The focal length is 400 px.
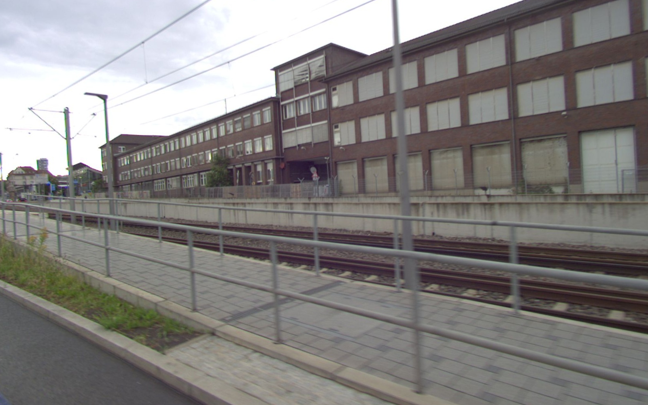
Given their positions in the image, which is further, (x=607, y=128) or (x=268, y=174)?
(x=268, y=174)

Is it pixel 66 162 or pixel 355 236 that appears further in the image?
pixel 66 162

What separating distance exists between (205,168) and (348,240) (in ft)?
203

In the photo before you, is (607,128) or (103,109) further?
(607,128)

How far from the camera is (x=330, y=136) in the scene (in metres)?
47.8

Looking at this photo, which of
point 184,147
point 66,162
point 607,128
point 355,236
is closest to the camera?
point 355,236

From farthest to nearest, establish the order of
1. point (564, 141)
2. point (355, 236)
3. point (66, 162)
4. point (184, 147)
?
point (184, 147) → point (564, 141) → point (66, 162) → point (355, 236)

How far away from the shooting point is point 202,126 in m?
70.0

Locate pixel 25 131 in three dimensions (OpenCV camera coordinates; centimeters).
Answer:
(-1850, -425, 2415)

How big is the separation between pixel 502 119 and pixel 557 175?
20.1 feet

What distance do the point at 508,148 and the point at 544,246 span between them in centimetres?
2586

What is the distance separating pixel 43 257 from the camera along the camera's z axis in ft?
25.3

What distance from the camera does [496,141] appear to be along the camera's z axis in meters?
34.9

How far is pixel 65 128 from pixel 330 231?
20271 millimetres

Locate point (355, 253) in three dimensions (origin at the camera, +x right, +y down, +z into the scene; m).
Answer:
(0.84, 1.36, 11.13)

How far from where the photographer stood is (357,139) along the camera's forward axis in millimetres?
45015

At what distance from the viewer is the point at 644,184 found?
2846 cm

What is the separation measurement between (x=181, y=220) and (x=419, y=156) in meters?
24.2

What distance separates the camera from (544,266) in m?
8.60

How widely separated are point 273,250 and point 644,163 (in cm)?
2854

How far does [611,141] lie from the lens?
2979cm

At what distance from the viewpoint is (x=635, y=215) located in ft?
33.3

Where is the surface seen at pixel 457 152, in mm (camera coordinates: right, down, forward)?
(12189, -4518, 37517)
